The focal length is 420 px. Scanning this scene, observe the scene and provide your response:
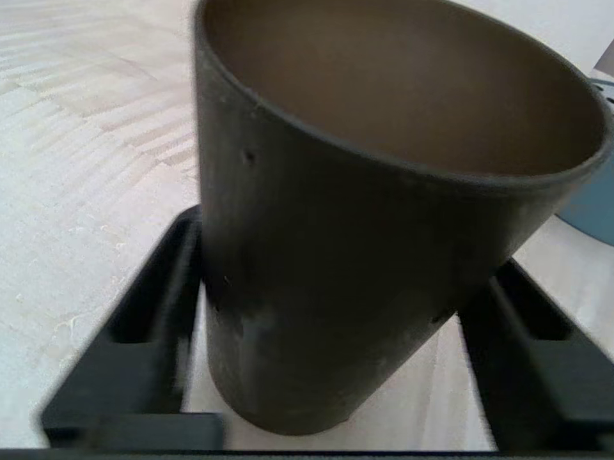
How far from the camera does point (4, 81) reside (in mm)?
261

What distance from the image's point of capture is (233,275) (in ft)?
0.262

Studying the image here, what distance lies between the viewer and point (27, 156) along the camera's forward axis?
0.702 feet

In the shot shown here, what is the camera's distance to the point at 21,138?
8.79 inches

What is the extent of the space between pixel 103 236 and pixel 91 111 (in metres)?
0.113

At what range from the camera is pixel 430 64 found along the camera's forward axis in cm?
10.3

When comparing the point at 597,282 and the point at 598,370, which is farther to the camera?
the point at 597,282

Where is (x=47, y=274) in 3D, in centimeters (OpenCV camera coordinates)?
(-10.8, 1.8, 16.6)

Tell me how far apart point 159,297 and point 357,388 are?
51 millimetres

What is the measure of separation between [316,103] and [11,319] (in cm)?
13.8

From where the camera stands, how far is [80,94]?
0.267 m

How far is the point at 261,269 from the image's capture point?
0.237 ft

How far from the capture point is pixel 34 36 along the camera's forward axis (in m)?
0.310

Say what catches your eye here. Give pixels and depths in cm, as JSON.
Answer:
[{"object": "cup", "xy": [354, 288], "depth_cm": 6.6}]

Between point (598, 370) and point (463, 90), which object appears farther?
point (463, 90)

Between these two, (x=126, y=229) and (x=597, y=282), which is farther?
(x=597, y=282)

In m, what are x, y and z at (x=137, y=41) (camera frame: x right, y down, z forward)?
(-0.140, -0.155, 0.335)

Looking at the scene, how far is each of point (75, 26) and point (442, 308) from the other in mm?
385
